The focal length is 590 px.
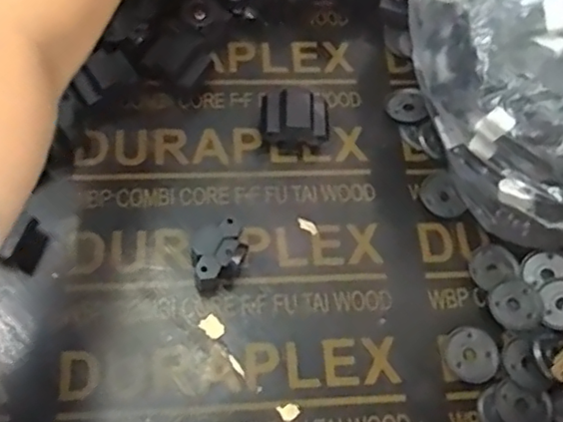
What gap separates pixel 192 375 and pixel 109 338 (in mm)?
71

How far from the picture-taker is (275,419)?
0.444m

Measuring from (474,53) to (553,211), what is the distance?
0.435 ft

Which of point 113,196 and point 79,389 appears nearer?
point 79,389

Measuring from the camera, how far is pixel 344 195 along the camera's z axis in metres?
0.527

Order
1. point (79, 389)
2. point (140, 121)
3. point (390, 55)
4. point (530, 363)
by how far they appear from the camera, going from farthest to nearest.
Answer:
1. point (390, 55)
2. point (140, 121)
3. point (530, 363)
4. point (79, 389)

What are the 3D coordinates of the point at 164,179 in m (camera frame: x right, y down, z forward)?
(-0.103, -0.028, 0.510)

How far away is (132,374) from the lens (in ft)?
1.453

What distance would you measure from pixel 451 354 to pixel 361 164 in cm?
18.2

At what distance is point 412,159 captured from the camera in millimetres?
551

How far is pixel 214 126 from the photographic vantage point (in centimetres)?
54.0

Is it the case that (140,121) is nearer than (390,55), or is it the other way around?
(140,121)

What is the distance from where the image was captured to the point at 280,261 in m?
0.493

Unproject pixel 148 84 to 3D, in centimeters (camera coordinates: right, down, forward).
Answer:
(-12.3, -11.7, 53.6)

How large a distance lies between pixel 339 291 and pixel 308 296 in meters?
0.026

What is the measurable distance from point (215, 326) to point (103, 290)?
0.094m

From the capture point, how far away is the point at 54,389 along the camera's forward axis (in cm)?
43.0

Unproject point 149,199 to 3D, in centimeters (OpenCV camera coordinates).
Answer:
(-11.4, -1.0, 50.1)

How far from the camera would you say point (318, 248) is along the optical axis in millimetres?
504

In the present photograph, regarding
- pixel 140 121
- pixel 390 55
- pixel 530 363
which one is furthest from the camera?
pixel 390 55

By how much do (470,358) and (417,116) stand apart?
0.224 m

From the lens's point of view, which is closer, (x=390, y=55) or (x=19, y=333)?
(x=19, y=333)

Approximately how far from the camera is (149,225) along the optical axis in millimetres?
492
